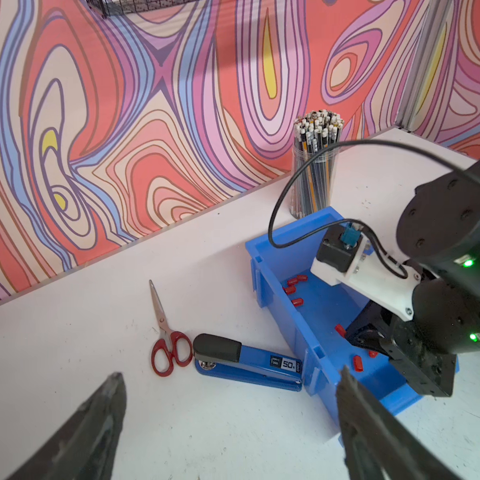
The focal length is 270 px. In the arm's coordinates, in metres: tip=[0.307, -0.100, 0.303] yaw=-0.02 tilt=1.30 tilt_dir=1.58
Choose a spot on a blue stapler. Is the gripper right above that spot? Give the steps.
Blue stapler: at (251, 363)
Where the gripper would land: below the image
Offset right in the image ≈ 0.003 m
Offset up in the image ≈ 0.115 m
Image right, in the arm's axes = (cos(yaw), sin(yaw)) = (cos(-0.02), sin(-0.02)) = (1.000, -0.020)
Image up, in the arm's axes = (-sin(yaw), cos(yaw)) = (0.020, 1.000)
Move = offset right * image right + offset up * image up = 0.003 * (1.000, -0.020) + 0.115 * (0.020, 1.000) = (0.005, 0.115) m
New position = tip + move = (0.307, -0.100) + (0.005, 0.115) = (0.312, 0.015) m
Length of the move = sqrt(0.005^2 + 0.115^2) = 0.115 m
Lined up (within 0.02 m)? 0.115 >= 0.02, so no
